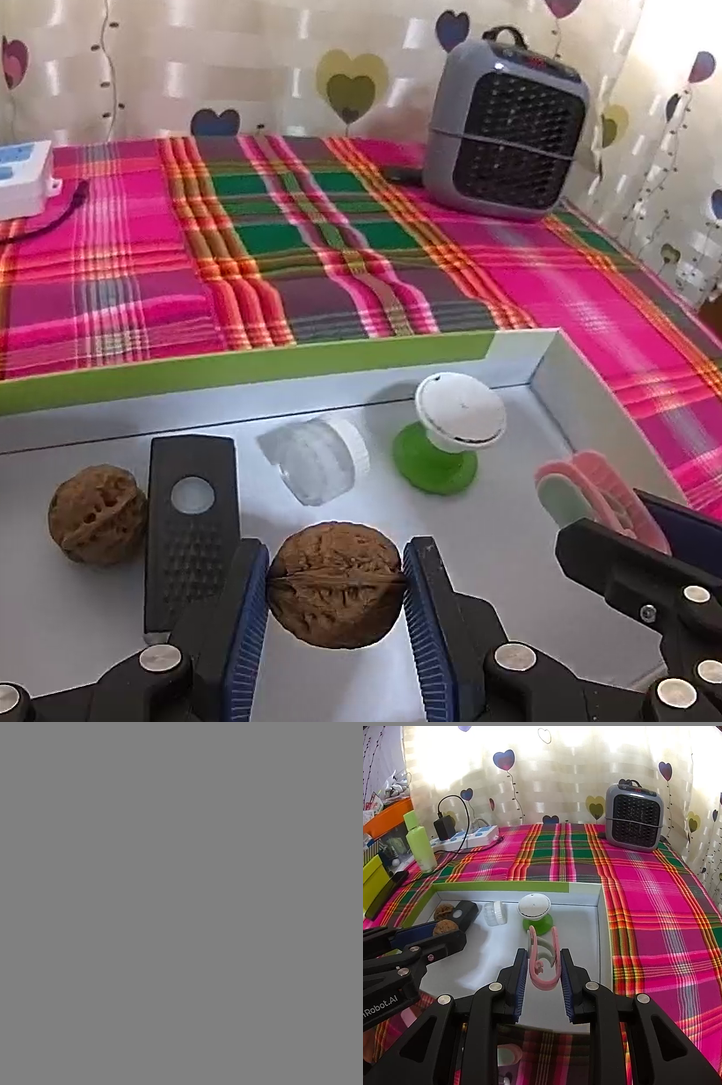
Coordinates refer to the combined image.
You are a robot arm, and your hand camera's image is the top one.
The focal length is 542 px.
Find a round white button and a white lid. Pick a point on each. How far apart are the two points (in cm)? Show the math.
Round white button: at (191, 495), depth ≈ 15.1 cm
White lid: at (347, 453), depth ≈ 17.0 cm
Gap in the image plane ≈ 4.6 cm
Depth gap = 17.0 - 15.1 = 1.9 cm
Total distance = √(gap in the image plane² + depth gap²) = √(4.6² + 1.9²) = 5.0 cm
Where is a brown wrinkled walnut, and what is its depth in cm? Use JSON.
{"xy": [333, 597], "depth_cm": 10.3}
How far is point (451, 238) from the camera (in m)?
0.34
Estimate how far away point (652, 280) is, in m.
0.38
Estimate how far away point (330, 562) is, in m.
0.11
